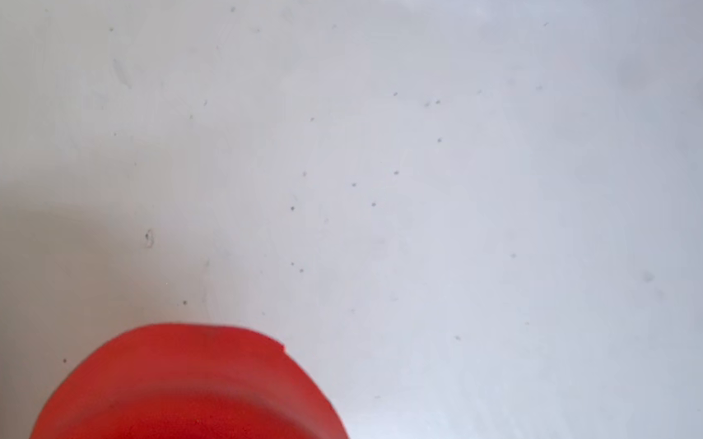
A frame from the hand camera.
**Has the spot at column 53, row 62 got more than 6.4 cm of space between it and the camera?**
yes

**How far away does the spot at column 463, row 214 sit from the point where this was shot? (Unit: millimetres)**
roughly 184 mm

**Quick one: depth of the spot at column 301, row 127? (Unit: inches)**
roughly 6.6 in

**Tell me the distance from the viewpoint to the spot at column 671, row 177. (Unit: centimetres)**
roughly 21.5 cm

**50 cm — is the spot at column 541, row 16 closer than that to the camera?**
yes

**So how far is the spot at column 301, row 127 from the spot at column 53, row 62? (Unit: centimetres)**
roughly 7.5 cm

